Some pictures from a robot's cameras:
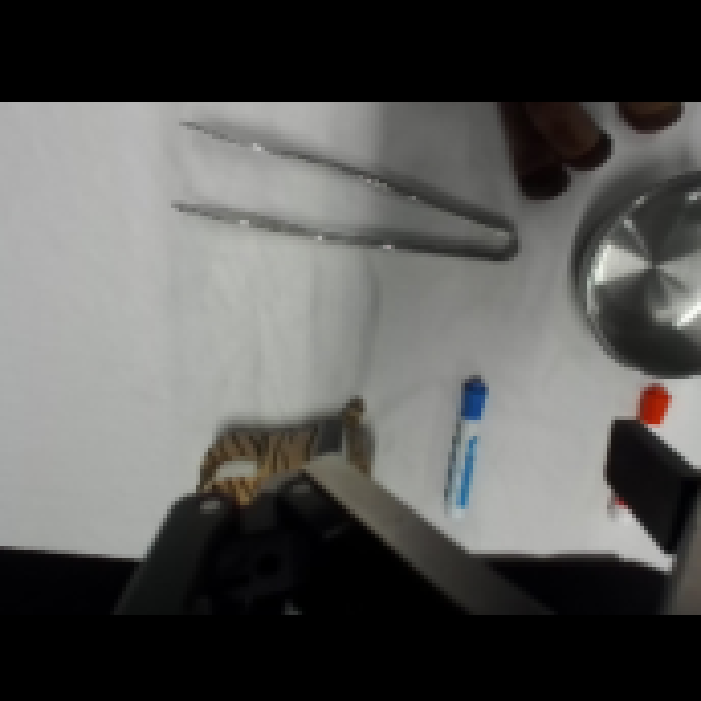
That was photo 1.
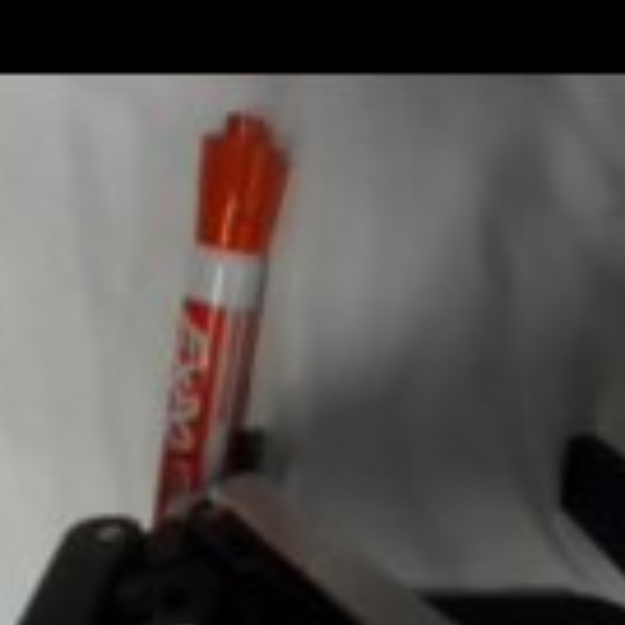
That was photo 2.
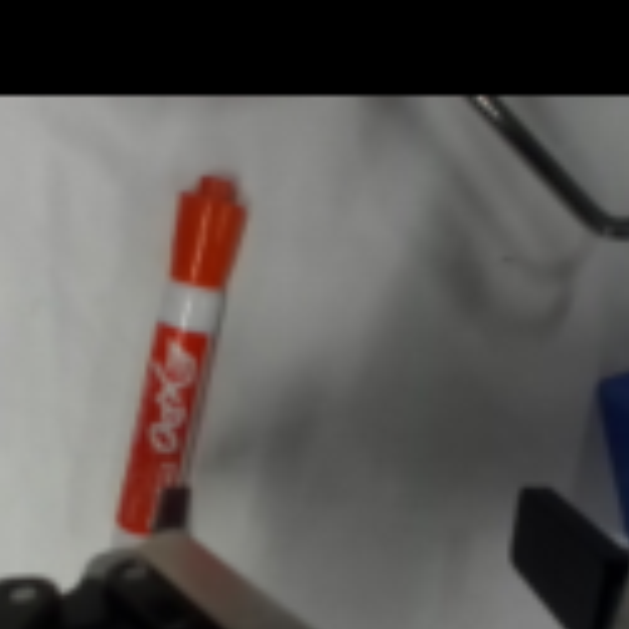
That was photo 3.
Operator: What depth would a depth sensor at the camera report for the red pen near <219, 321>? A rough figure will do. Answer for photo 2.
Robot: 0.13m
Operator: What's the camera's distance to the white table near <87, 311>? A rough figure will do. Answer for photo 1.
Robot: 0.39m
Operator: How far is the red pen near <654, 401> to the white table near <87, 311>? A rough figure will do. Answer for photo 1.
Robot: 0.44m
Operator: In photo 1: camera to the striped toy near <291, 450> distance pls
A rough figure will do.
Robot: 0.37m
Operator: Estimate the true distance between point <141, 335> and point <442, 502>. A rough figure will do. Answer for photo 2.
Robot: 0.09m
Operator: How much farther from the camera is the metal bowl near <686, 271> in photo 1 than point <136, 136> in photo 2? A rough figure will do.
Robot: 0.20m
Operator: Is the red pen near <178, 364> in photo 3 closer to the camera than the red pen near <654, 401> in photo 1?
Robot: yes
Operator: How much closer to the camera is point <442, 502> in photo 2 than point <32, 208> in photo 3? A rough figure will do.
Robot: 0.03m
